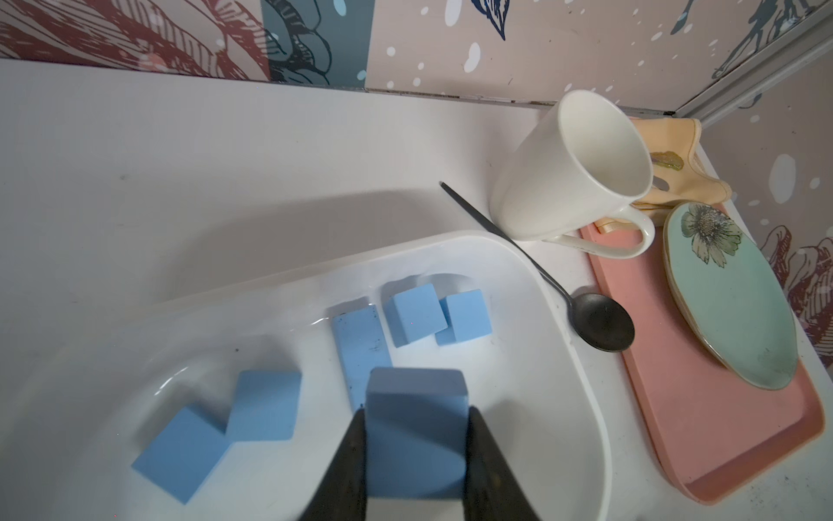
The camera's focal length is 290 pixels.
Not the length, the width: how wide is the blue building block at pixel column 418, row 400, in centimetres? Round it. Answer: roughly 3 cm
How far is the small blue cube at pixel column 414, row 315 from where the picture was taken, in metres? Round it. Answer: roughly 0.19 m
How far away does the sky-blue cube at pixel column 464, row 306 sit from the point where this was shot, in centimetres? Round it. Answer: roughly 20 cm
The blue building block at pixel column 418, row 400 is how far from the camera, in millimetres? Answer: roughly 80 mm
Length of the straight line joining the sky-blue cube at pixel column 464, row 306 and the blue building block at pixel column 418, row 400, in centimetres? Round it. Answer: roughly 12 cm
